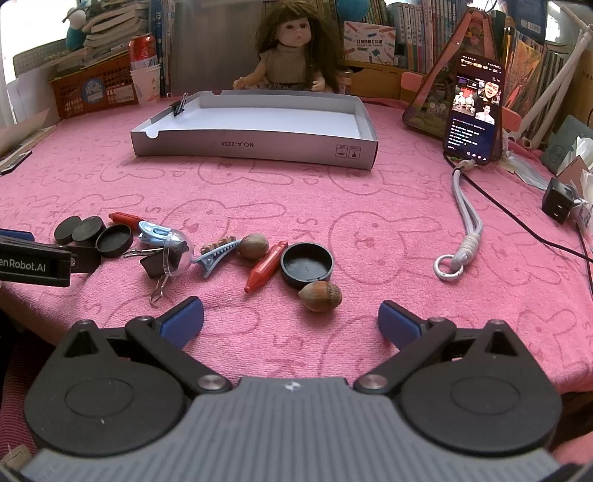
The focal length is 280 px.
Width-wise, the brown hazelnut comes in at 22 mm.
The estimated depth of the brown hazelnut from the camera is 149 mm.
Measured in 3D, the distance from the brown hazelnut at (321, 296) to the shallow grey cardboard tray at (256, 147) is 200 mm.
